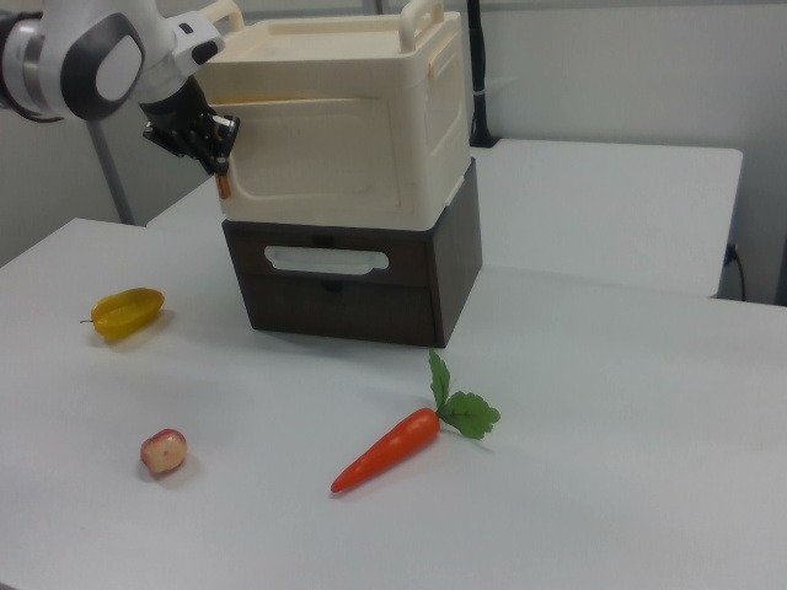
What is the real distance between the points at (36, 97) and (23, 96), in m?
0.02
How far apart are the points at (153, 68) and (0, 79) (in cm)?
15.5
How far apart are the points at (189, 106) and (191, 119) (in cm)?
1.9
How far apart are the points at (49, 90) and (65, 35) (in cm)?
5.5
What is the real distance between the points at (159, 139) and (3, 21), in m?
0.25
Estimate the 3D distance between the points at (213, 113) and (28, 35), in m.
0.25
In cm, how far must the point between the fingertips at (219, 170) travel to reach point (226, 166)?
2.5
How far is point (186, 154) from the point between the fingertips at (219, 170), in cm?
5.5
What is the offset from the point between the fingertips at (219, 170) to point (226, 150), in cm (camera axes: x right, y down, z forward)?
2.5, -1.5, -6.4
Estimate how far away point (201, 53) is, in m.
0.87
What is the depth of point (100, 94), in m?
0.74
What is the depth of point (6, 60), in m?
0.74
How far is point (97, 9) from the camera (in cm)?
73.9
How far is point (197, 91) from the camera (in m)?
0.91
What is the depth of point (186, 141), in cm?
97.4
